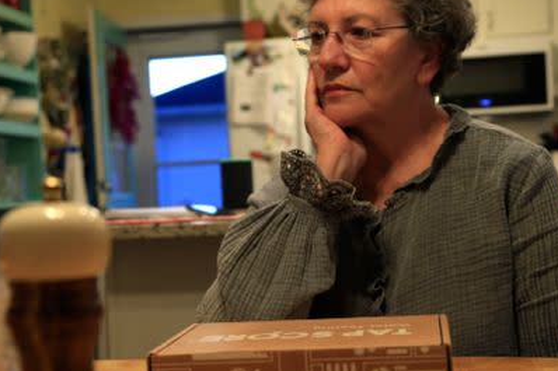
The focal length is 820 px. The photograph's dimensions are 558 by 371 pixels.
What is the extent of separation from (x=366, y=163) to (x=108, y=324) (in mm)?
997

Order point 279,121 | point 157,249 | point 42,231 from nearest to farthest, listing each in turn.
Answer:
point 42,231, point 157,249, point 279,121

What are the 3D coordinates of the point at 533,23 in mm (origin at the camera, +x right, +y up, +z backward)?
(1483, 948, -4761)

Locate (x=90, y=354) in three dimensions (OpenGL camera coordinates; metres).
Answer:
(-0.08, -0.07, -0.36)

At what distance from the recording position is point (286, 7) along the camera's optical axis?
4.95 metres

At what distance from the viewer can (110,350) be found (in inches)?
85.3

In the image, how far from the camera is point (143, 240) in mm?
2147

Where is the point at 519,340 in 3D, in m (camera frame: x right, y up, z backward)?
(0.38, -0.25, -1.27)

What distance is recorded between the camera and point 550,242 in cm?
126

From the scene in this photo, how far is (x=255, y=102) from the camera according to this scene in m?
4.82

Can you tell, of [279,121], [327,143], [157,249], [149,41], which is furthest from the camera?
[149,41]

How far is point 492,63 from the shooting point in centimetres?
467

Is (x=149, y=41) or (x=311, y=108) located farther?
(x=149, y=41)

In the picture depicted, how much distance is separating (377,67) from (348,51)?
58mm

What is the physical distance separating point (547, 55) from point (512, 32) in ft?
0.92

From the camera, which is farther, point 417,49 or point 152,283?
point 152,283

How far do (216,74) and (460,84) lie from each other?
1842 millimetres

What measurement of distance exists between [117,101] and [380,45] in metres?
4.00

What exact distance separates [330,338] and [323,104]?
80 centimetres

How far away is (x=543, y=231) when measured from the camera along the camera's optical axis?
127 centimetres

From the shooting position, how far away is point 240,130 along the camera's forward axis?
490cm

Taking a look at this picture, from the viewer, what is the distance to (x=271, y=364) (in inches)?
26.1
